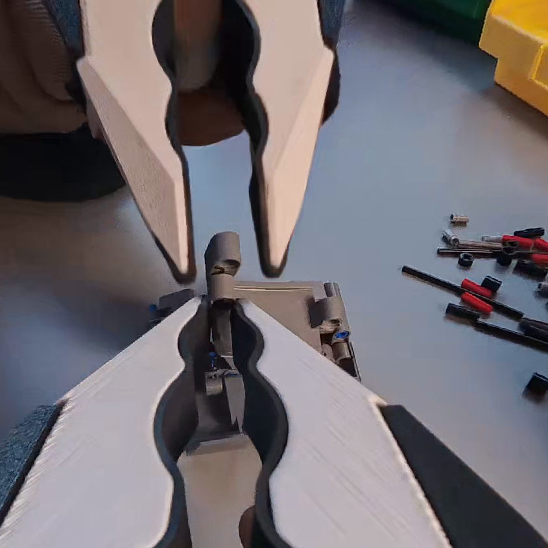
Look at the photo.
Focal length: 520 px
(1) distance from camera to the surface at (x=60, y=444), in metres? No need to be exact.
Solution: Around 0.08 metres.
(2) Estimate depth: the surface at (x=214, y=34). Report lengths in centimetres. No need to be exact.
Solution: Somewhere near 20 centimetres.
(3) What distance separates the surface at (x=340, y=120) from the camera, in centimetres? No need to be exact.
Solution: About 42 centimetres from the camera.
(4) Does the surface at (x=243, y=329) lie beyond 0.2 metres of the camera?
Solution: No.
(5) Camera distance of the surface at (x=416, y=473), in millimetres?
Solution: Roughly 80 millimetres from the viewpoint.
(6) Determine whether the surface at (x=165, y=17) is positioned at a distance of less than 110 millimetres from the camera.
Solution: No.
